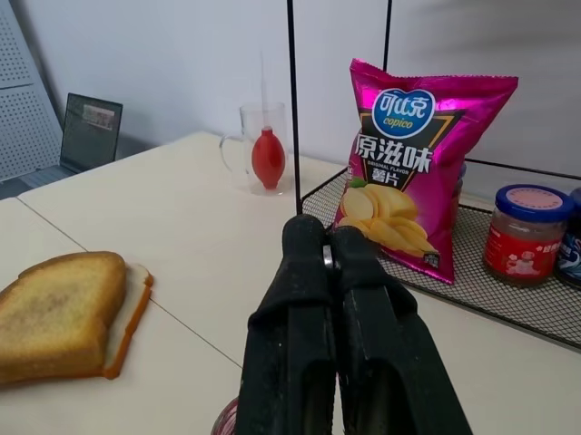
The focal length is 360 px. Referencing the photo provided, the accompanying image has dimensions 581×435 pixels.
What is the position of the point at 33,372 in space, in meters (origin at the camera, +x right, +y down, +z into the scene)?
(-0.194, 0.119, 0.269)

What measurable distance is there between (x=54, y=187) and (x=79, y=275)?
14.54 inches

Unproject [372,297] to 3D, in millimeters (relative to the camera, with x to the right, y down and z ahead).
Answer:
(16, 15, 68)

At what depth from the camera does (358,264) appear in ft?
0.251

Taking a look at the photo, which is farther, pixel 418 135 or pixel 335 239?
pixel 418 135

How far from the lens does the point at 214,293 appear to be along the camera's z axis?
1.186 ft

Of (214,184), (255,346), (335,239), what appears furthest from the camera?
(214,184)

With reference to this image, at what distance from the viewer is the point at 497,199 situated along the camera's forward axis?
1.082ft

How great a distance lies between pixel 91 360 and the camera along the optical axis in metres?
0.271

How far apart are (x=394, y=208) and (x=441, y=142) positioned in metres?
0.072

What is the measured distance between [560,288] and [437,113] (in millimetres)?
209

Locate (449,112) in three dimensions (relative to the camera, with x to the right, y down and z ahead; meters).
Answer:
(0.138, -0.088, 0.298)

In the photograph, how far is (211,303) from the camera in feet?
1.147

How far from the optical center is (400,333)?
6.1 cm

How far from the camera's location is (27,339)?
27.5cm

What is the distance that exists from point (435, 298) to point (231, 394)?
20.3 centimetres

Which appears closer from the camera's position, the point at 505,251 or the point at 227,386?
the point at 227,386

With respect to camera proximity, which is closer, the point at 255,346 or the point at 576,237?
the point at 255,346

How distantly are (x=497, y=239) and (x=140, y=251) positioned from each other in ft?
1.282

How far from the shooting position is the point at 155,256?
422 mm

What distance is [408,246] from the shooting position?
1.146 feet

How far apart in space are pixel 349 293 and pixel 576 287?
37.6 centimetres

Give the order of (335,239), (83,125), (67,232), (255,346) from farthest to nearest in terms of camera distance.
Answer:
(83,125) > (67,232) > (335,239) > (255,346)
